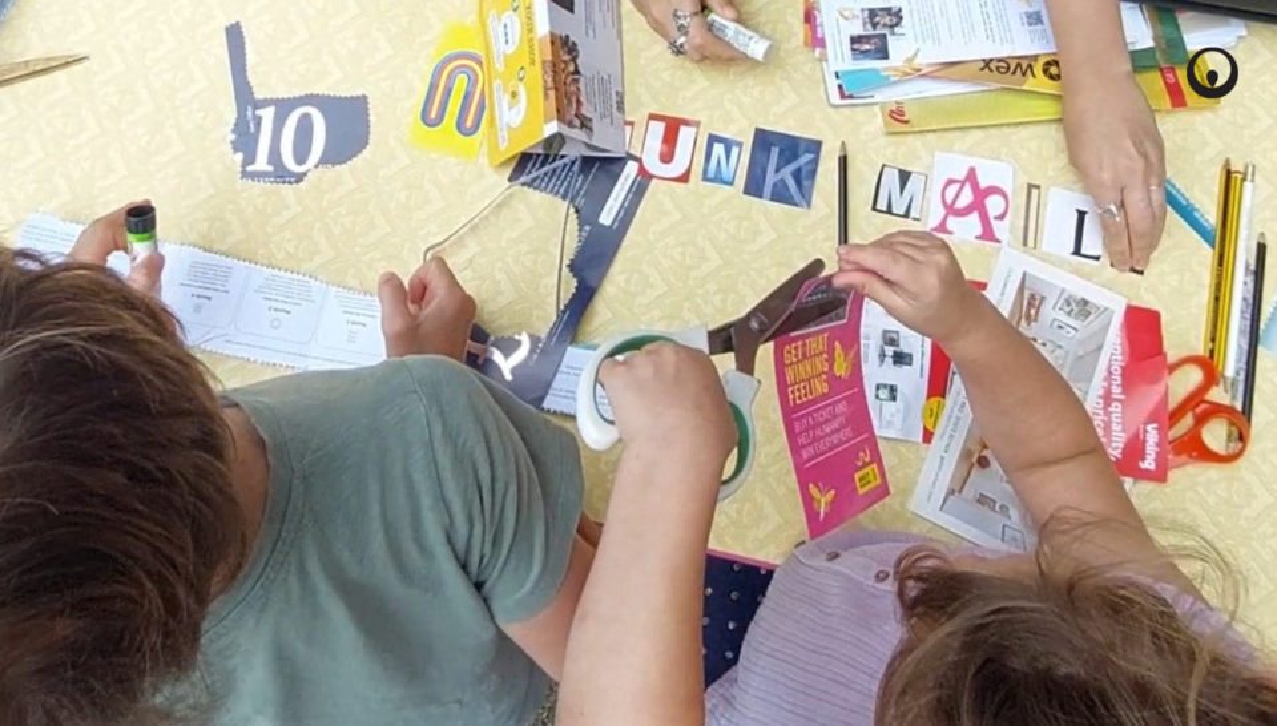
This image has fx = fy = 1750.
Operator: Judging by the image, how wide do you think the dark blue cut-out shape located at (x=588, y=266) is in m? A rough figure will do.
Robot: 0.1
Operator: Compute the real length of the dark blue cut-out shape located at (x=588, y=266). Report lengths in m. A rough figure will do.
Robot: 0.2
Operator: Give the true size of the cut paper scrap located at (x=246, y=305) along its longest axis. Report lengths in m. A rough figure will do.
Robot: 0.3
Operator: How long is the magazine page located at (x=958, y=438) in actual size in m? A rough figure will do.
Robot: 0.2
